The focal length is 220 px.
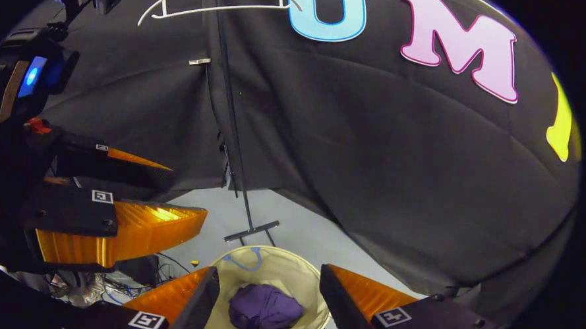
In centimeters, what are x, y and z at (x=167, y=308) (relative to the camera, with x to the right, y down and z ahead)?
(-6.3, 8.6, 7.0)

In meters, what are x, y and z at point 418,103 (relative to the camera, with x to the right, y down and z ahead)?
(0.334, -0.183, 0.460)

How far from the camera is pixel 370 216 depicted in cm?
72.8

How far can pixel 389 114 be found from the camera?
0.532 meters

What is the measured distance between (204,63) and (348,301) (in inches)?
41.01

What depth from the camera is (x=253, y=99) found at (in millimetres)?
907

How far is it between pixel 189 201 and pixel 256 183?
0.443 metres

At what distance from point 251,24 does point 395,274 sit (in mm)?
1256

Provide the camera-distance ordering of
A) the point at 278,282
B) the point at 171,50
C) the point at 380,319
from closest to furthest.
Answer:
1. the point at 380,319
2. the point at 278,282
3. the point at 171,50

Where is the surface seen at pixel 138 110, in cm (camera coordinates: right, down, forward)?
(-79.0, -34.1, 84.5)

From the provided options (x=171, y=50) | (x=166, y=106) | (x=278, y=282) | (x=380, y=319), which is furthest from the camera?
(x=166, y=106)

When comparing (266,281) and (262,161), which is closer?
(266,281)

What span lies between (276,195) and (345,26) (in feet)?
3.170

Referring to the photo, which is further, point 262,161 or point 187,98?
point 262,161

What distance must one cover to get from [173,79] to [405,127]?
3.253ft

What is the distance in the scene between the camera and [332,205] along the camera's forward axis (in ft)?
2.820

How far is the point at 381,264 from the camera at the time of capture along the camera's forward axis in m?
0.717

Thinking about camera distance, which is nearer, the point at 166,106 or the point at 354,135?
the point at 354,135

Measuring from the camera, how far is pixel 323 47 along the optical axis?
0.548m

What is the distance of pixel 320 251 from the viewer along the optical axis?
31.71 inches

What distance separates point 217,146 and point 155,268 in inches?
30.76

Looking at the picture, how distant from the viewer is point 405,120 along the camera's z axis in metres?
0.509

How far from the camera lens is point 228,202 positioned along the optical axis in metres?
1.127
